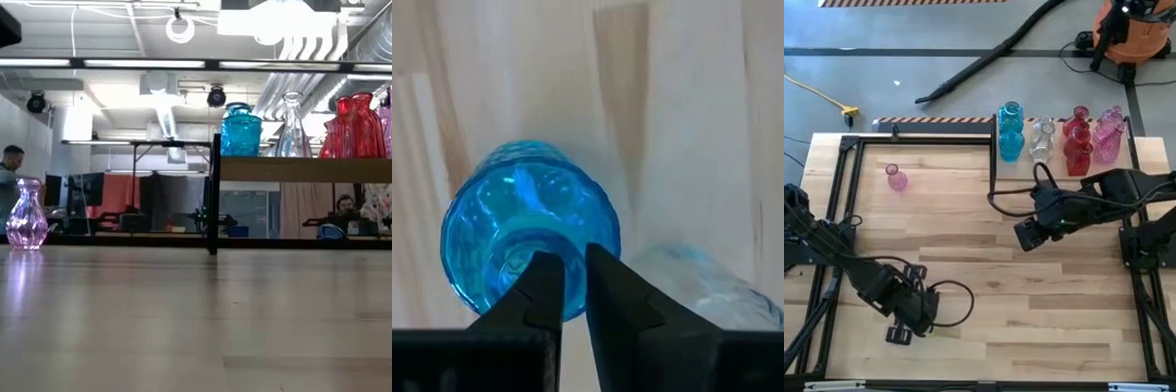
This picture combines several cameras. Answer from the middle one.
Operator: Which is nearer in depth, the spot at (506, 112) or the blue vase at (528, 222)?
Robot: The blue vase at (528, 222).
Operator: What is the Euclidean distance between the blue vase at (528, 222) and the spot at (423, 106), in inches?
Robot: Approximately 4.8 in.
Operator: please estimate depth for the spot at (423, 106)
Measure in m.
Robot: Approximately 0.189 m.
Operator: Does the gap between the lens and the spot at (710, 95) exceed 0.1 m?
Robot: Yes.
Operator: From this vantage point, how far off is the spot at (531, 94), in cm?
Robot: Approximately 19.7 cm.
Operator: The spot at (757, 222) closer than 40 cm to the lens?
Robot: Yes.
